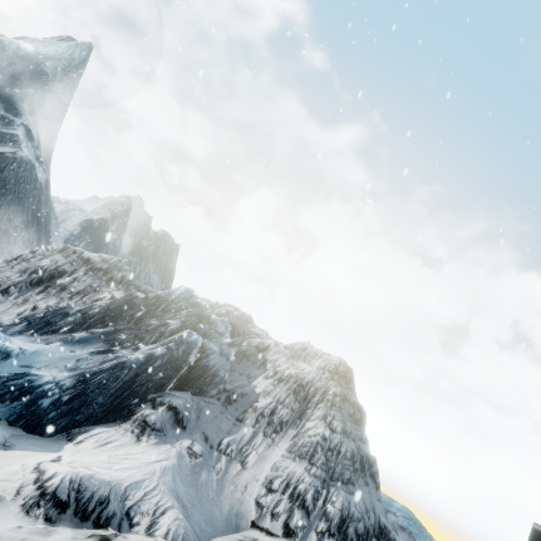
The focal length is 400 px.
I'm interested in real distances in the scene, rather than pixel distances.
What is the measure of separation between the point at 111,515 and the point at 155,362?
5.16 meters

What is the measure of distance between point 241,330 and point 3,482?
11.7m

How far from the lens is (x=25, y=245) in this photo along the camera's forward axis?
3940 centimetres

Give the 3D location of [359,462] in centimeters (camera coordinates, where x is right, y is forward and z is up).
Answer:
(271, 1195, -570)

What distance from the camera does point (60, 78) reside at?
60069mm

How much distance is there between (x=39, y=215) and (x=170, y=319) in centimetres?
3429

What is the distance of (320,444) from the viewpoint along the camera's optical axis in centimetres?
1146

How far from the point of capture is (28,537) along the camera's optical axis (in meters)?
6.19

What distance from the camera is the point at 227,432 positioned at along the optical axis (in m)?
11.7

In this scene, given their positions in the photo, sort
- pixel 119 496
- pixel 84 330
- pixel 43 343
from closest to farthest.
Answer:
pixel 119 496, pixel 43 343, pixel 84 330

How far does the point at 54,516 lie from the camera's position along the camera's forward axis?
23.1 feet

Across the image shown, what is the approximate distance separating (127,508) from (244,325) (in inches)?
461

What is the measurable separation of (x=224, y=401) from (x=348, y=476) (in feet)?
14.1

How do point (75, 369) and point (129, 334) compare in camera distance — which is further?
point (129, 334)

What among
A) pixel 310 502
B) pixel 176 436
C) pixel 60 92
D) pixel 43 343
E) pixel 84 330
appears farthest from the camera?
pixel 60 92

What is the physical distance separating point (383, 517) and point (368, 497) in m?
0.61

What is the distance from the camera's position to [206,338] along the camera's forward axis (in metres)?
15.2

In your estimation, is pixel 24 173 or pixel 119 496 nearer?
pixel 119 496

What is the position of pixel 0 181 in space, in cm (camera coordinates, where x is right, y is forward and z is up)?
(-2401, 3810, 807)

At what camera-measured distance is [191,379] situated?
42.2 feet

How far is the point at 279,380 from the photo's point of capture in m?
13.7

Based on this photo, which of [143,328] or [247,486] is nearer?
[247,486]

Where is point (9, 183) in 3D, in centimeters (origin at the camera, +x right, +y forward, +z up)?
(-2361, 3867, 797)
